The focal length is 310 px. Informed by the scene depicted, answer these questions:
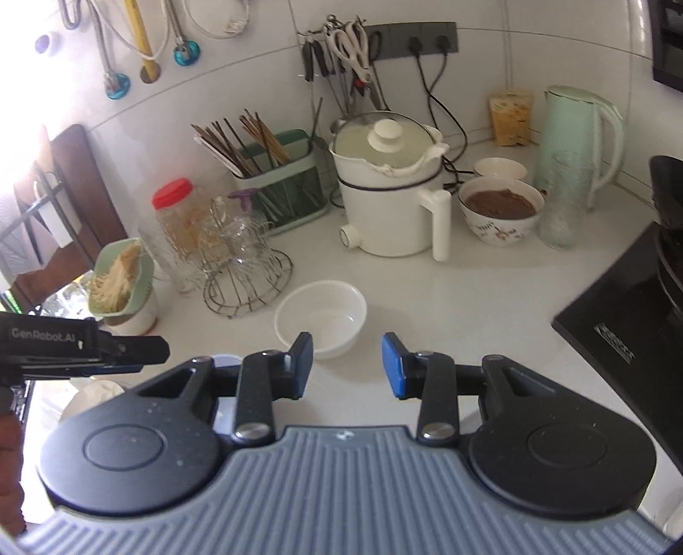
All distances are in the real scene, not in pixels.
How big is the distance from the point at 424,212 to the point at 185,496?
0.456m

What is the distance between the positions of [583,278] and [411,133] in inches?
14.21

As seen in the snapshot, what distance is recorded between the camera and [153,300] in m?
0.462

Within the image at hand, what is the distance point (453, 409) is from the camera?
0.206 feet

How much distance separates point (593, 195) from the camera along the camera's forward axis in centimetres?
48.7

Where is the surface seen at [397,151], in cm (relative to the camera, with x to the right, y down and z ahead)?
(7.5, -16.3, 44.4)

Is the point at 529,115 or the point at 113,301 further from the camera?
the point at 529,115

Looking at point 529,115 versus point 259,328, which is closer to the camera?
point 259,328

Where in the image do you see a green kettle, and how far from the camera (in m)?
[576,140], 0.434 m

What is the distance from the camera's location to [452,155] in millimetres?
778

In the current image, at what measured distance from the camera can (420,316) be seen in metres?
0.410

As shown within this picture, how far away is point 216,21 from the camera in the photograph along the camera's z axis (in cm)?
43.4

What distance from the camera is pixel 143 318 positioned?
1.416ft

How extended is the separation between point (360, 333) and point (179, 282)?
13.51 inches

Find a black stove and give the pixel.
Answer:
(632, 315)

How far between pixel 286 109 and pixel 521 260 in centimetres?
53.4

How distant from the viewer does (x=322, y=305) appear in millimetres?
434

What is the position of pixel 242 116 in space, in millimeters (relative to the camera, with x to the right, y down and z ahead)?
(-194, -270, 522)

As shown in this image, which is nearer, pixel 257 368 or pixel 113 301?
pixel 257 368
